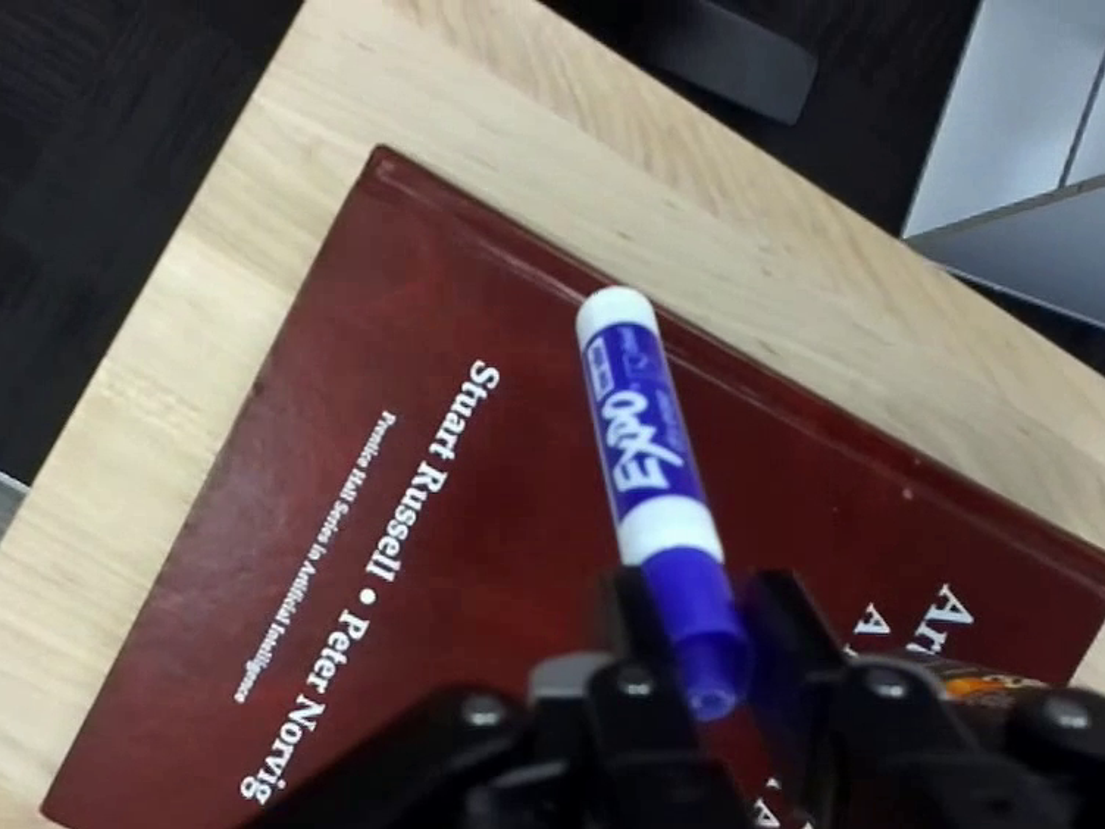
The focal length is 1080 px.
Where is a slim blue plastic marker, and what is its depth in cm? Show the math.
Position in the image: (666, 534)
Edges: (615, 516), (702, 491)
Size in the image = √((702 − 615)² + (516 − 491)²) = 91 px
True size ≈ 1.6 cm
Depth = focal length × true size ÷ size in the image = 1080 × 1.6 ÷ 91 = 19.0 cm
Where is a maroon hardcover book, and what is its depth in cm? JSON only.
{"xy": [391, 556], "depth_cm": 28.7}
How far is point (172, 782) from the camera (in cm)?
28.8
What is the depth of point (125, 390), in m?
0.312
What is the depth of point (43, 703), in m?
0.319
